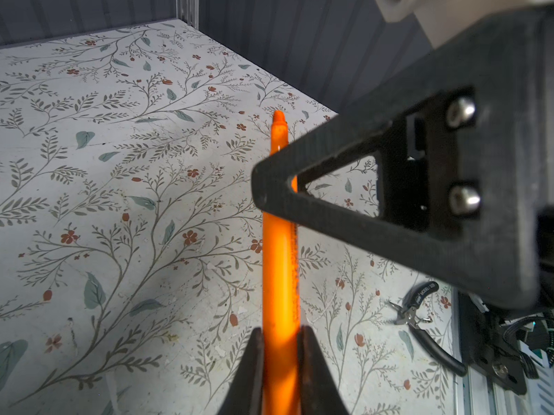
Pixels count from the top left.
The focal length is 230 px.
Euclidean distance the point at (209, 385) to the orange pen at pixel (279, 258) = 162 mm
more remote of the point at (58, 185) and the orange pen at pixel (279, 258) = the point at (58, 185)
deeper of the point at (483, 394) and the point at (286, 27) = the point at (286, 27)
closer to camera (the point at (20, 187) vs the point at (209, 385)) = the point at (209, 385)
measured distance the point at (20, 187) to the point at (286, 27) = 536 mm
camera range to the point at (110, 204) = 252 mm
